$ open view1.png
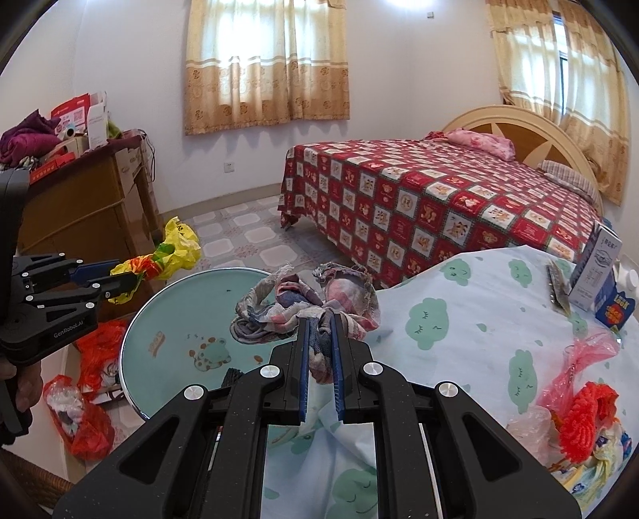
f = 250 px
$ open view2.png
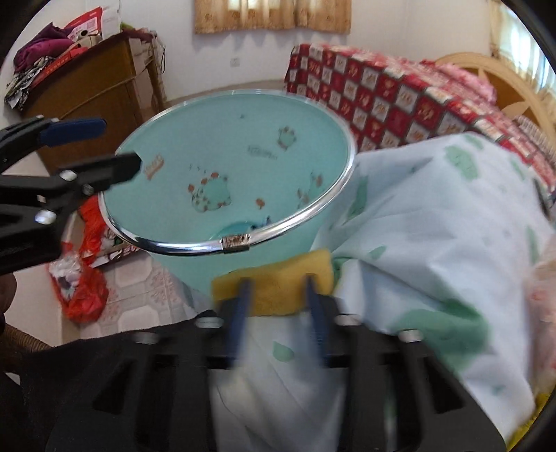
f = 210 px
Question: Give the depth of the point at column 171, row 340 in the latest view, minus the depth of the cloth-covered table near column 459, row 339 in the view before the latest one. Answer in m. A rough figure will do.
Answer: -0.14

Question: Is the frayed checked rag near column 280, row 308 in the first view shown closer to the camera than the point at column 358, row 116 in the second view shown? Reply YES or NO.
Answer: YES

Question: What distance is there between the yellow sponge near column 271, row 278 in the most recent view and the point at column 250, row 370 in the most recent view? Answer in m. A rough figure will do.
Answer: 0.05

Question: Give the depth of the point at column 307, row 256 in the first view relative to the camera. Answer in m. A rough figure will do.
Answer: 1.42

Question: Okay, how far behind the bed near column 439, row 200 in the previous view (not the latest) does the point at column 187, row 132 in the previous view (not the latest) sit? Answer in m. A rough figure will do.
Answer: 0.89

